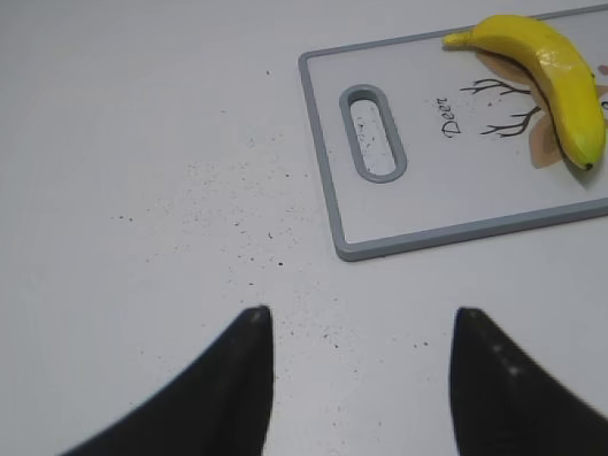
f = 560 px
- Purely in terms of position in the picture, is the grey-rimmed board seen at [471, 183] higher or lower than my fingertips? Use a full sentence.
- In the picture, the grey-rimmed board seen at [471, 183] appears higher than the fingertips.
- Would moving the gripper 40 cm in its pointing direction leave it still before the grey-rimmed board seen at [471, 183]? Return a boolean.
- False
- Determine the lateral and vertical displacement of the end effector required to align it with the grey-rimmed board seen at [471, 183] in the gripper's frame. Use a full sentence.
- To line the gripper up with the grey-rimmed board seen at [471, 183] in its own frame, it should move 8.5 cm to the right and 6.2 cm down.
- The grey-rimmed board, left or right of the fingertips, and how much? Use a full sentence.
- Compared with the fingertips, the grey-rimmed board sits off to the side by 8.5 cm to the right.
